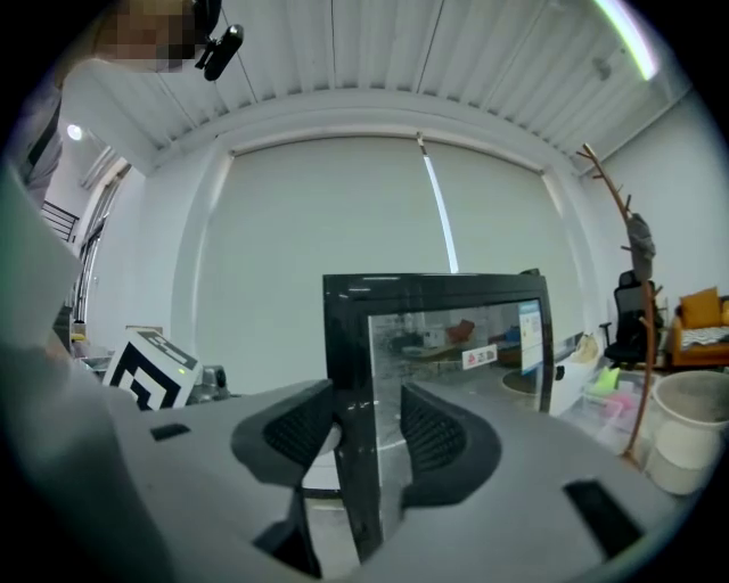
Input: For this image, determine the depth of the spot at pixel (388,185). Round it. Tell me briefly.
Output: 111 cm from the camera.
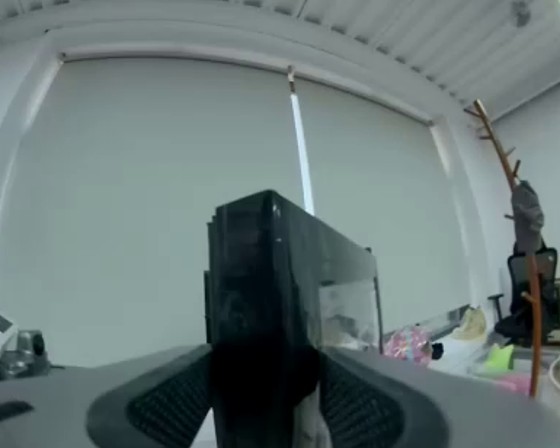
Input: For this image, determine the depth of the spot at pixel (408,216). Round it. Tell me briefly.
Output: 162 cm from the camera.
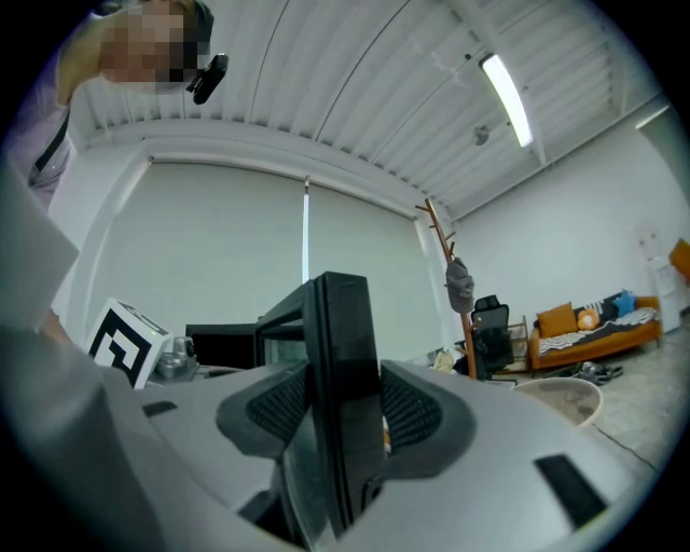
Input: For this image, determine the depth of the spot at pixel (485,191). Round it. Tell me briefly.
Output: 212 cm from the camera.
